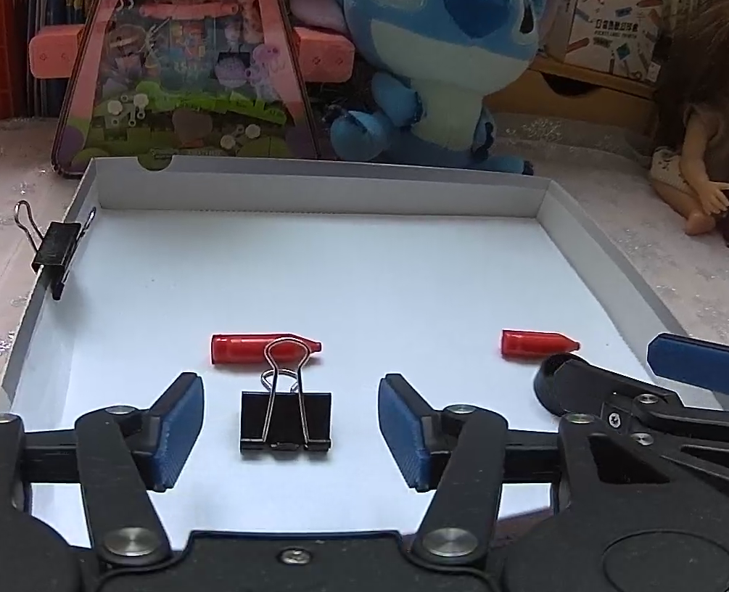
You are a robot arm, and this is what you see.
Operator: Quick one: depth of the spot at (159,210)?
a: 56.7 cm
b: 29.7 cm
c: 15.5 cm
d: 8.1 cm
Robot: b
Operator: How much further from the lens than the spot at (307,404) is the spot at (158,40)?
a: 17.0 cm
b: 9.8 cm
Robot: b
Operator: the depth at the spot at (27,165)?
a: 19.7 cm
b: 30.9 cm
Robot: b
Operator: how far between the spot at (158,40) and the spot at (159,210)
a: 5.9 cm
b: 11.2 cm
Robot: b
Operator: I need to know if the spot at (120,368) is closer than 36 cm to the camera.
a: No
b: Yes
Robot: b
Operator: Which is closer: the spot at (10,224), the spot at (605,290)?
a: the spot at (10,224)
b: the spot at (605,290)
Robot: a
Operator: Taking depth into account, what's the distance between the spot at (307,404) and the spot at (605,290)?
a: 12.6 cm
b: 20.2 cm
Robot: b
